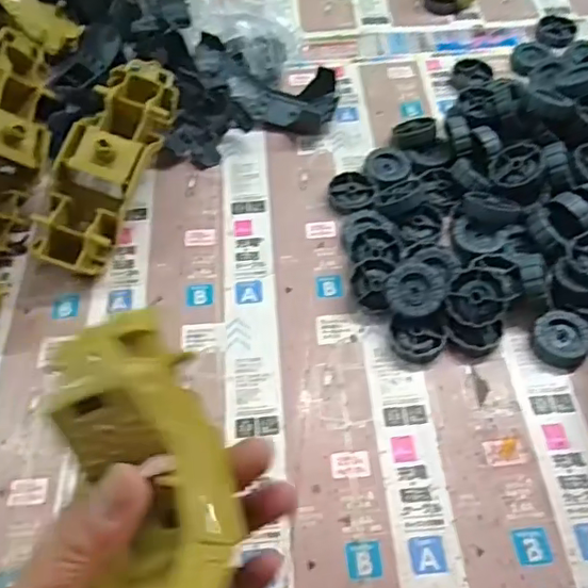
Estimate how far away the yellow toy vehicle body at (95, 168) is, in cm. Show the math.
Endpoints: (150, 62), (55, 266)
Real size ≈ 17.0 cm
Size in the image = √((150 - 55)² + (266 - 62)²) = 225 px
Focal length ≈ 620 px
Depth = focal length · real size / size in the image = 620 · 17.0 / 225 = 46.8 cm
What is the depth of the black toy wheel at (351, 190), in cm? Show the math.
Endpoints: (327, 192), (375, 192)
Real size ≈ 3.8 cm
Size in the image = 375 - 327 = 48 px
Depth = focal length · real size / size in the image = 620 · 3.8 / 48 = 49.1 cm
